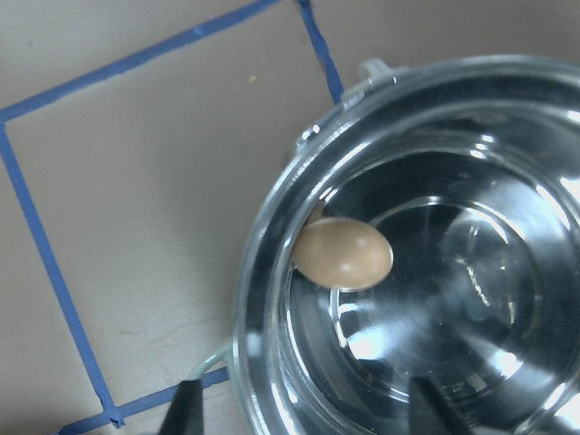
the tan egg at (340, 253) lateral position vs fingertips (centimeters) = 2.9 to the right
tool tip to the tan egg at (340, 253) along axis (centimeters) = 10.3
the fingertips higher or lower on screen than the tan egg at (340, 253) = lower
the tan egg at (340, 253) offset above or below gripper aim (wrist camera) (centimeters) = 3.8 up
